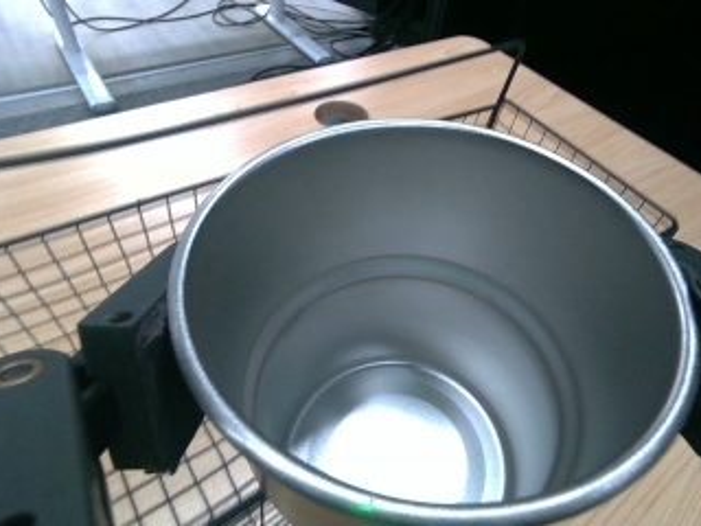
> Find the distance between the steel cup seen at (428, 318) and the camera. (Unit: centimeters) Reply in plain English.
From the viewpoint of this photo, the steel cup seen at (428, 318) is 12.2cm away.
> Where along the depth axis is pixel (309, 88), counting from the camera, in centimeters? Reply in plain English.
Pixel (309, 88) appears at a camera distance of 46.4cm.
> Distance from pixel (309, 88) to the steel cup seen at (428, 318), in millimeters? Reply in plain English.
The distance of the steel cup seen at (428, 318) from pixel (309, 88) is about 392mm.
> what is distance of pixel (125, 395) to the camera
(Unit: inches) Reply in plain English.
The depth of pixel (125, 395) is 2.8in.
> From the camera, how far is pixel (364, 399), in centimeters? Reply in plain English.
Seen from the camera, pixel (364, 399) lies at a depth of 12.4cm.
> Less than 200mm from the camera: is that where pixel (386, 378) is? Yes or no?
Yes
